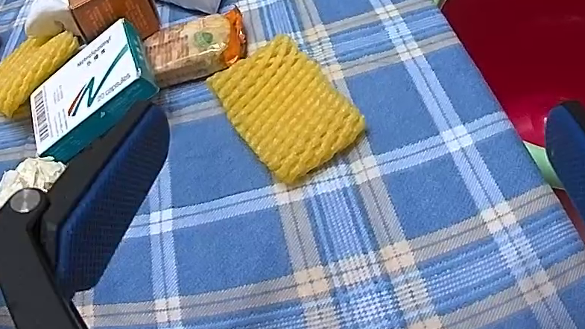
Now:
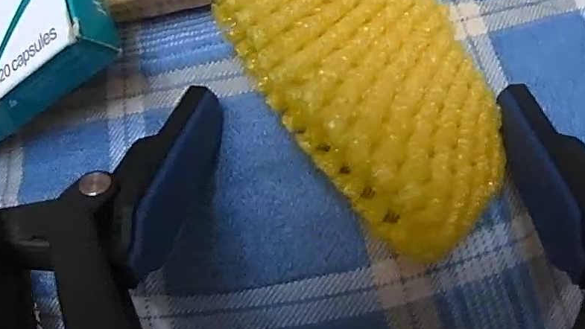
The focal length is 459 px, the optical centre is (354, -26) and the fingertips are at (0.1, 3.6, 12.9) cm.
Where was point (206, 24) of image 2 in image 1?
[201, 86]
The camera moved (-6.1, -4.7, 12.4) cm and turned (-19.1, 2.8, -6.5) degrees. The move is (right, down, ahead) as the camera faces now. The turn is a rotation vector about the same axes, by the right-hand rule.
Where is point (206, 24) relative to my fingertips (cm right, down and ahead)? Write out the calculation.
Match in image 1: (201, 86)
Lens distortion: too large to triangulate
Depth by eye ≈ 13.7 cm
Right of the camera ≈ -4.6 cm
Down from the camera ≈ 1.6 cm
Offset = (right, down, depth) − fingertips = (-4.6, 1.6, 13.7) − (0.1, 3.6, 12.9) = (-4.7, -2.0, 0.8) cm
Between the fingers? maybe
